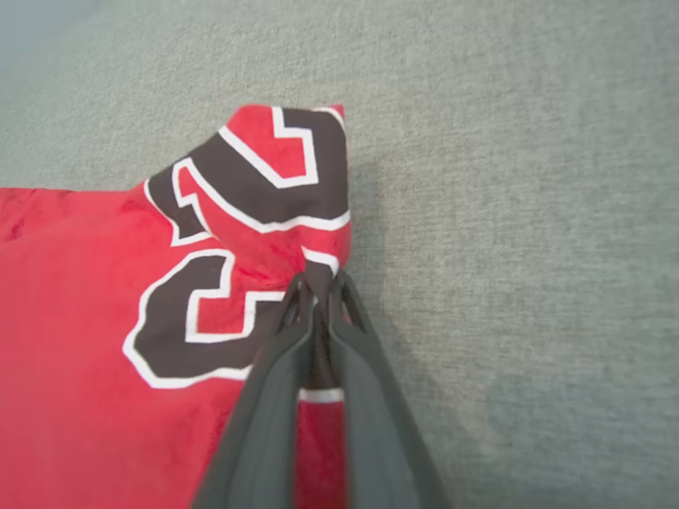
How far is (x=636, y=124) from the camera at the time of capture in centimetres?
10.7

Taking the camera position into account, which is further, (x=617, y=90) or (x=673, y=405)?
(x=617, y=90)

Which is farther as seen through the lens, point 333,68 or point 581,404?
point 333,68

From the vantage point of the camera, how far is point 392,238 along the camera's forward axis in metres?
0.121

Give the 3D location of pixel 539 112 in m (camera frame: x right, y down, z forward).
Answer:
(0.064, -0.046, 0.117)

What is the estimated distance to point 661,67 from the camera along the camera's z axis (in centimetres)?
11.0

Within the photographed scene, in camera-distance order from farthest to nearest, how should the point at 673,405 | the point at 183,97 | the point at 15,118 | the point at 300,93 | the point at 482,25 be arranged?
the point at 15,118
the point at 183,97
the point at 300,93
the point at 482,25
the point at 673,405

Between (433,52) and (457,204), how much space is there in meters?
0.066

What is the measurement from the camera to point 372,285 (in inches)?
4.68

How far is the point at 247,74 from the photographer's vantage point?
17.3 cm

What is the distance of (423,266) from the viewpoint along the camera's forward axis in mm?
115

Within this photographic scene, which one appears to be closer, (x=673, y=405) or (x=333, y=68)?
(x=673, y=405)

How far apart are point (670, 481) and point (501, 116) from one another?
0.109 m

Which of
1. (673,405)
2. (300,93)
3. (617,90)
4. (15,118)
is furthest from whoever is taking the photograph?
(15,118)

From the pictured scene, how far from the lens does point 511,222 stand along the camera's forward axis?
0.110 meters

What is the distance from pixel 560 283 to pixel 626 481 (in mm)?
50

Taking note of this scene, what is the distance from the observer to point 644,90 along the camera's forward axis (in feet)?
0.359

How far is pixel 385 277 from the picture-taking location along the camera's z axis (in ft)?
0.387

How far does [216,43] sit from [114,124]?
0.082 m

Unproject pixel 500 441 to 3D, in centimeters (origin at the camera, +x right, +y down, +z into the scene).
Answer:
(4.3, 5.0, 9.7)

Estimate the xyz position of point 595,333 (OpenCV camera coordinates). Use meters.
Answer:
(0.067, 0.021, 0.097)

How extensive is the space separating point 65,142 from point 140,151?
0.293ft
